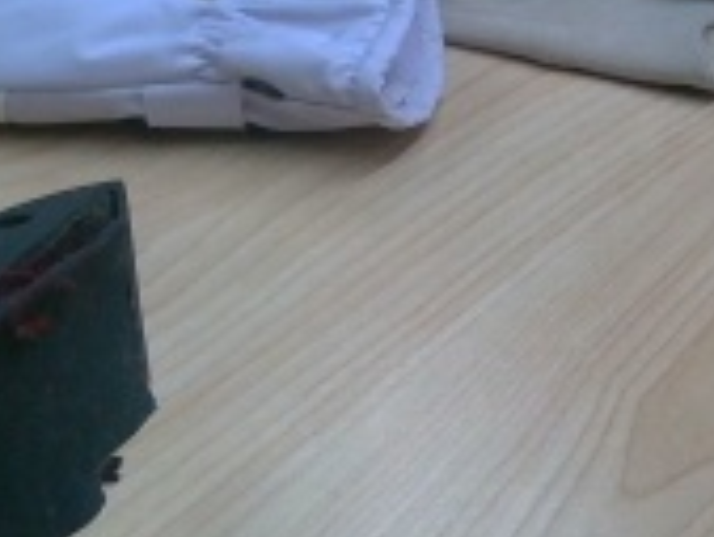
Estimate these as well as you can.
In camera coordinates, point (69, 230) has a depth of 83 mm.
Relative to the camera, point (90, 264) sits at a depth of 83 mm.
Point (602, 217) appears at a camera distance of 229 mm.
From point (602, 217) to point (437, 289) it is 50 mm.
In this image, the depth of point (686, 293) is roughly 203 mm.
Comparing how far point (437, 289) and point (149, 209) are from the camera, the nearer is point (437, 289).
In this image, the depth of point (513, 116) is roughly 276 mm.
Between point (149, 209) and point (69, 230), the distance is 168 mm.
